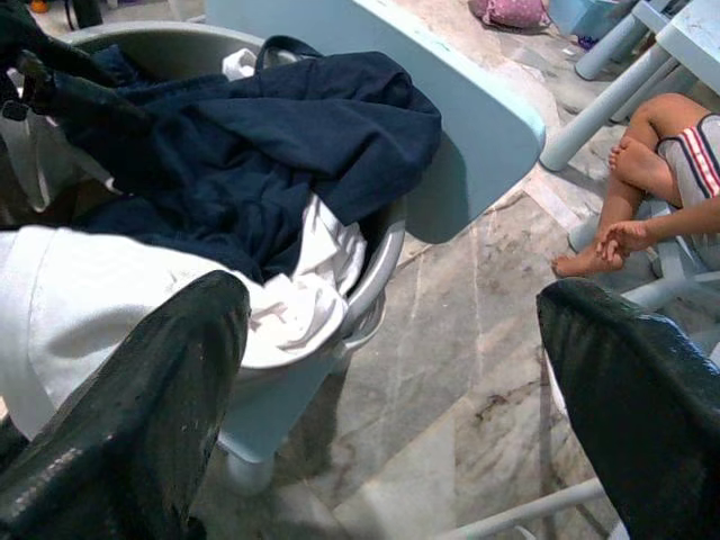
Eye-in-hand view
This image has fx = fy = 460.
### What's the distance from my viewpoint to the point at (253, 339)? Use a full sentence.
Along the camera's viewing axis, the point at (253, 339) is 0.286 m out.

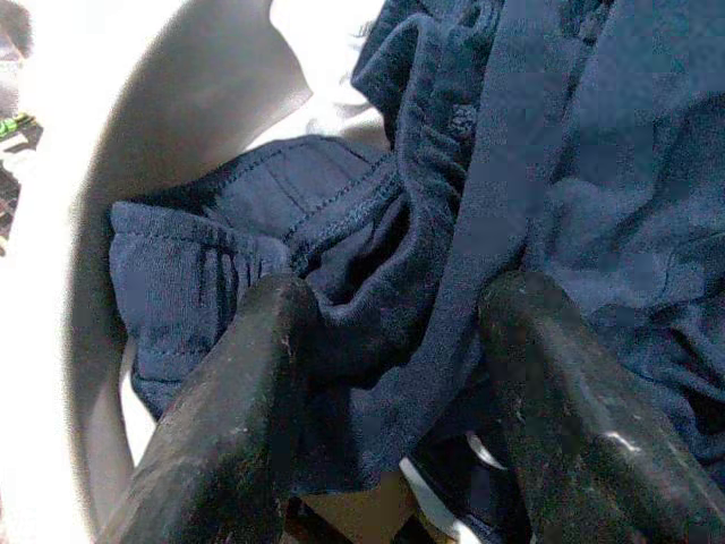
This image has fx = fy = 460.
### What's the distance from my viewpoint to the point at (540, 28)? Use a full sentence.
Along the camera's viewing axis, the point at (540, 28) is 0.103 m out.

